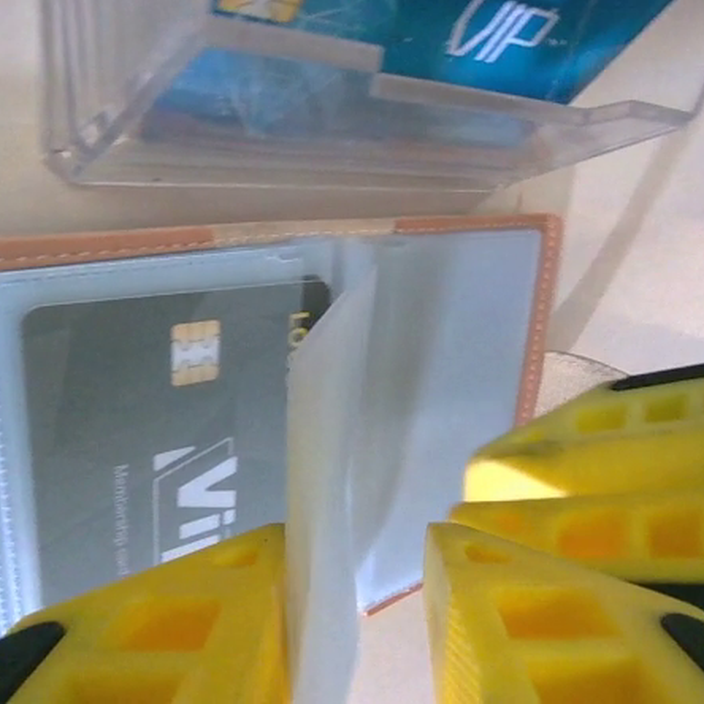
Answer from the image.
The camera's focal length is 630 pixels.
What horizontal direction, left or right, takes the grey credit card at x=145, y=435 to the blue card at x=509, y=15 in this picture?

right

To get to the grey credit card at x=145, y=435, what vertical direction in the photo does the blue card at x=509, y=15 need to move in?

down

